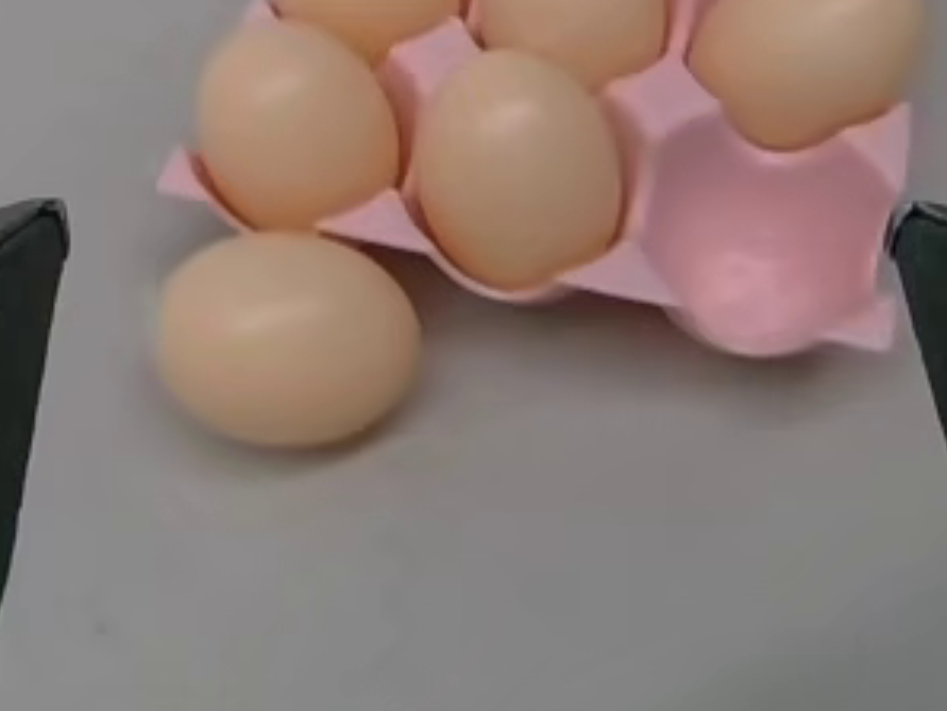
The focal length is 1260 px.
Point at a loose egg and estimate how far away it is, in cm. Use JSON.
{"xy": [282, 339], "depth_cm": 21.1}
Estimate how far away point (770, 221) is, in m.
0.243
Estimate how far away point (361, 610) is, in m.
0.203
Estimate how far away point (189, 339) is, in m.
0.214
